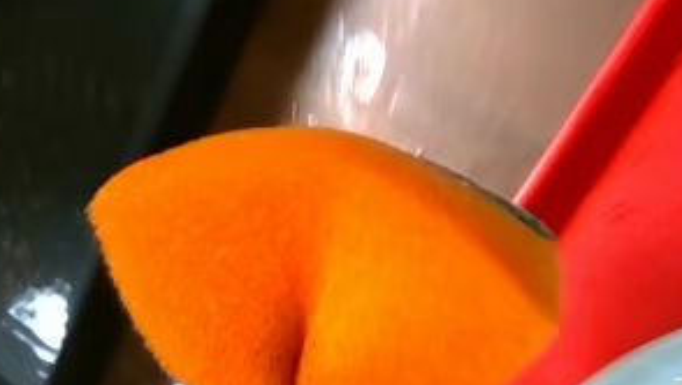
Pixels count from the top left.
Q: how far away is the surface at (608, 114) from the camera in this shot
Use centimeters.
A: 19.3 cm.
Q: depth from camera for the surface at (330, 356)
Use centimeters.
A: 8.4 cm.
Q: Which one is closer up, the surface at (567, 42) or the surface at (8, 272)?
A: The surface at (567, 42).
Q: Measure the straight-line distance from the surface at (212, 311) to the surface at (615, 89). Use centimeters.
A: 13.9 cm.
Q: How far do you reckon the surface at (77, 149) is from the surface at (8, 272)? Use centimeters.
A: 5.4 cm.
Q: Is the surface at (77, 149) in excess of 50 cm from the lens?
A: No.
